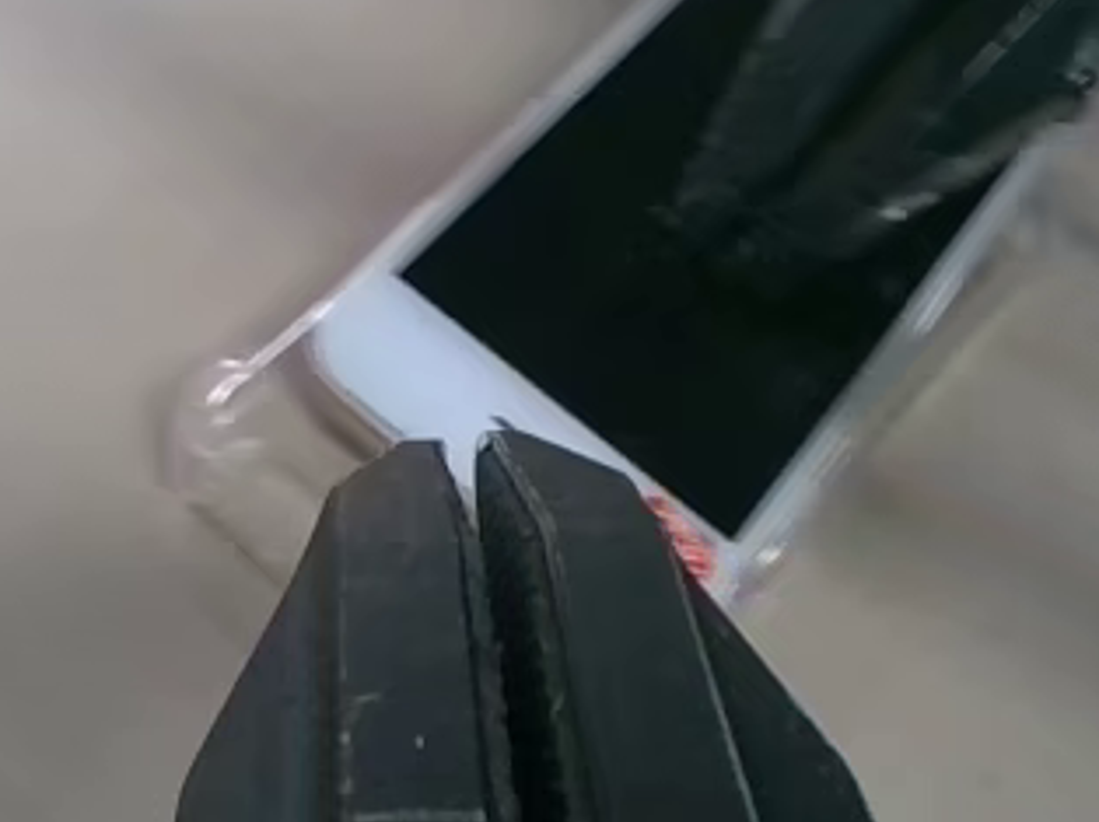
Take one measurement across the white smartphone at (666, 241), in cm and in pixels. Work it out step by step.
Actual span ≈ 6.0 cm
Edge pixels: (537, 104), (853, 441)
Apparent span = sqrt((853 - 537)^2 + (441 - 104)^2) = 462 px
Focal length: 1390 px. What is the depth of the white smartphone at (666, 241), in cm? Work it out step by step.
Distance from the camera = focal length * actual span / apparent span = 1390 * 6.0 / 462 = 18.1 cm
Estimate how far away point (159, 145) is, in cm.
17.0
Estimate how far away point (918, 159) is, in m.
0.15
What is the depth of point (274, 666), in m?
0.07
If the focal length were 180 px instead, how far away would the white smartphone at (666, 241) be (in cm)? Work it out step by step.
Distance from the camera = focal length * actual span / apparent span = 180 * 6.0 / 462 = 2.3 cm
